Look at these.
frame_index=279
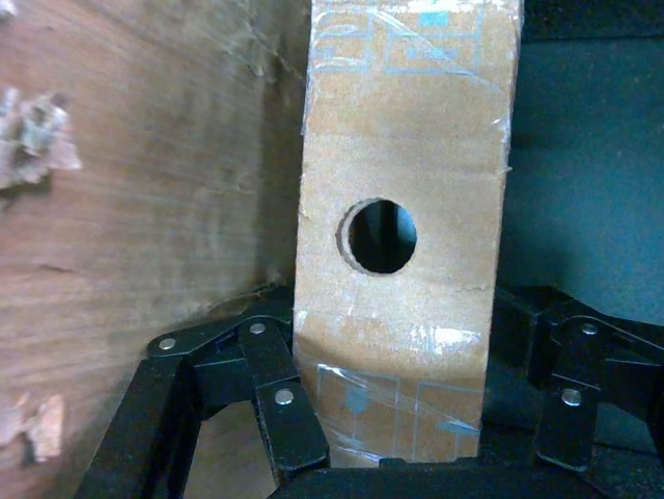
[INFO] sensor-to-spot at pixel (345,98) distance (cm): 12.0
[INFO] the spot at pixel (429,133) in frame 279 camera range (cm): 11.4
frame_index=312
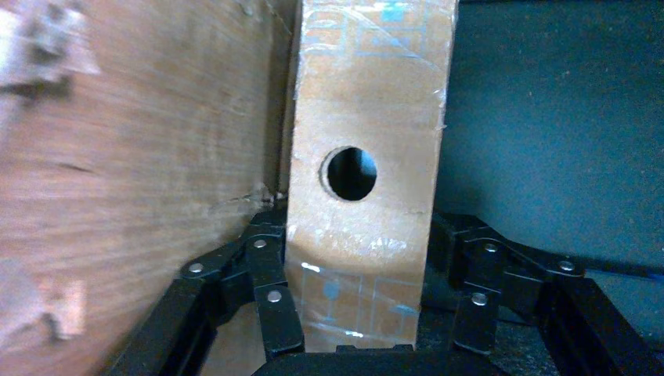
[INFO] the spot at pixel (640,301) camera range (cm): 20.1
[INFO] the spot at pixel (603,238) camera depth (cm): 20.4
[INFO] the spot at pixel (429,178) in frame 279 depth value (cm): 11.5
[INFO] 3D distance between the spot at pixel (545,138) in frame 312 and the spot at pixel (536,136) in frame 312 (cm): 0.5
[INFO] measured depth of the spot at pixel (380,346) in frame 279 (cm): 12.0
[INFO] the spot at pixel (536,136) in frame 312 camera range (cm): 20.9
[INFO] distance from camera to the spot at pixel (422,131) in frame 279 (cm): 11.5
